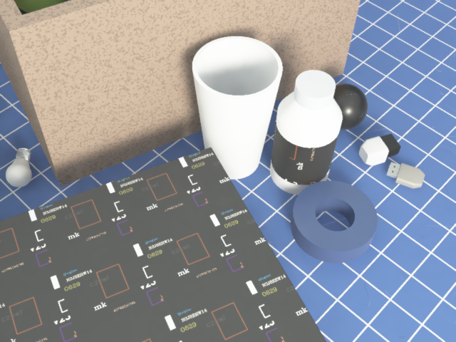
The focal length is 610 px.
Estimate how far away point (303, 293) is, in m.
0.470
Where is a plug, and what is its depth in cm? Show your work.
Pixel: (406, 174)
Edge pixels: (388, 169), (422, 180)
Apparent size = sqrt((422 - 388)^2 + (180 - 169)^2) = 36 px
True size ≈ 3.1 cm
Distance = focal length * true size / apparent size = 610 * 3.1 / 36 = 52.5 cm
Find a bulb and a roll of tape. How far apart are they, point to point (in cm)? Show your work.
Bulb: at (20, 169), depth ≈ 51.1 cm
Roll of tape: at (326, 239), depth ≈ 47.8 cm
Offset in the image plane ≈ 25.8 cm
Depth offset = 51.1 - 47.8 = 3.3 cm
Total distance = sqrt(offset in the image plane^2 + depth offset^2) = sqrt(25.8^2 + 3.3^2) = 26.0 cm
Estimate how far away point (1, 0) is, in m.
0.410
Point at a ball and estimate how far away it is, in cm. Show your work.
Pixel: (350, 105)
Edge pixels: (347, 83), (356, 126)
Apparent size = sqrt((356 - 347)^2 + (126 - 83)^2) = 44 px
True size ≈ 3.9 cm
Distance = focal length * true size / apparent size = 610 * 3.9 / 44 = 54.1 cm
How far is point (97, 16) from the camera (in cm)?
41.7
